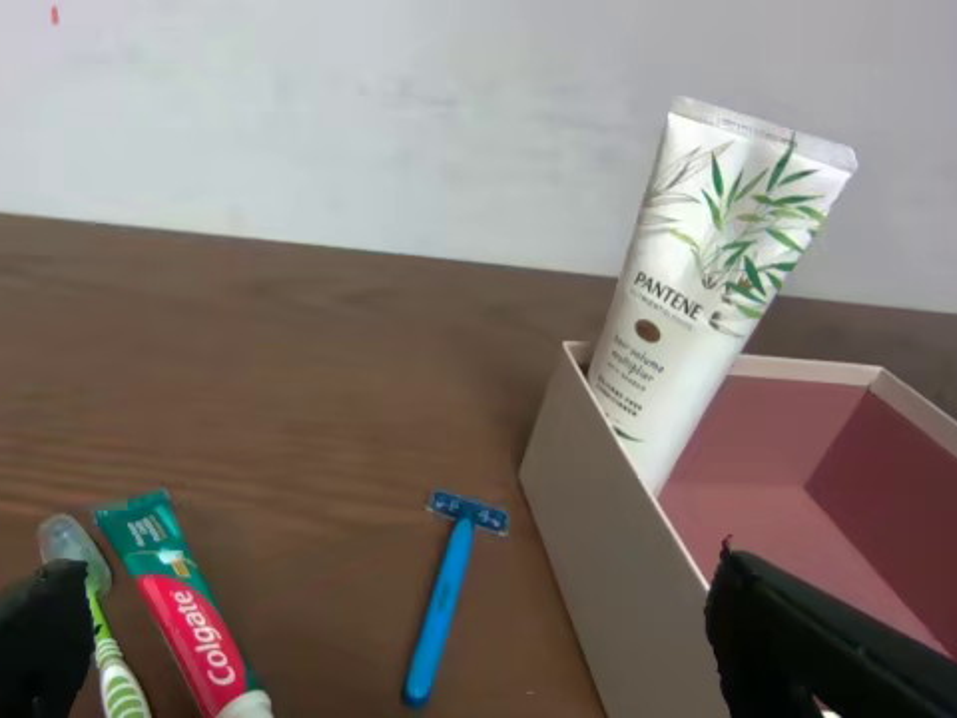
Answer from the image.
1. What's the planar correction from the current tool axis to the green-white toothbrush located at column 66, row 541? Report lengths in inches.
5.1 in left; 4.2 in down
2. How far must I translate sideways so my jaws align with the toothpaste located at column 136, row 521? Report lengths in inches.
4.4 in left
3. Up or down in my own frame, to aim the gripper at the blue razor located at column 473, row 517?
down
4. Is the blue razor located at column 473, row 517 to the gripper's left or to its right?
right
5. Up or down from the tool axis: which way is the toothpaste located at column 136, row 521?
down
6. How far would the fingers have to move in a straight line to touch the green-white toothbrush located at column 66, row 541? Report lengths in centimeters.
21.3 cm
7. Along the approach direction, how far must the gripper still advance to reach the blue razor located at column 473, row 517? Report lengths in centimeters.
19.3 cm
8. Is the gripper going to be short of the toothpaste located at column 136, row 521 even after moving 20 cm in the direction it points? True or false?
false
